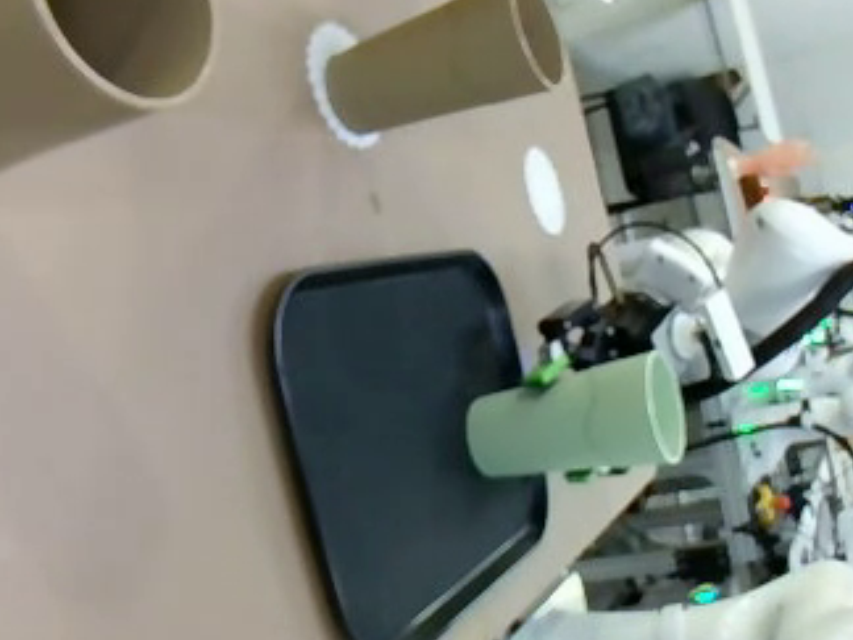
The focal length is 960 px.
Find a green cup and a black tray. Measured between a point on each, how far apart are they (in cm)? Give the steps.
Green cup: pixel (612, 414), depth ≈ 71.7 cm
Black tray: pixel (385, 348), depth ≈ 67.4 cm
Difference across the image ≈ 17.1 cm
Depth difference = 71.7 − 67.4 = 4.3 cm
Straight-line distance = √(difference across the image² + depth difference²) = √(17.1² + 4.3²) = 17.6 cm
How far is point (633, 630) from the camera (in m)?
1.10
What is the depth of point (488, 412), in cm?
77.2
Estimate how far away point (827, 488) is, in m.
2.88
